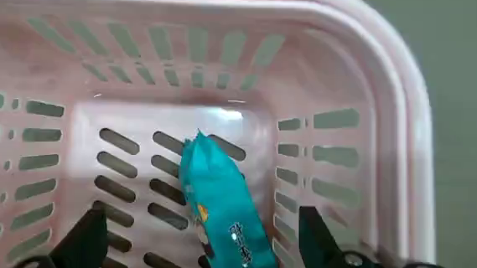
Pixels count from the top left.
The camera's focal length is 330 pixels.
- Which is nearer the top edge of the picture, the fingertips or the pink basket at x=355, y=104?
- the pink basket at x=355, y=104
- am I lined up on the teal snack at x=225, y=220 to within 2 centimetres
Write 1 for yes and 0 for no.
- 0
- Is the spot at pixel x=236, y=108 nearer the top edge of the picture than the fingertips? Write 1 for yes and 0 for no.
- 1
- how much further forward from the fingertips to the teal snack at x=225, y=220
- 4.6 centimetres
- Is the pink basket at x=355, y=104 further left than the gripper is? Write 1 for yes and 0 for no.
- 0
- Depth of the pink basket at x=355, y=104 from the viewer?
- 11.9 centimetres
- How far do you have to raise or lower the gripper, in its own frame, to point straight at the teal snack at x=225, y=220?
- down by 3.0 centimetres
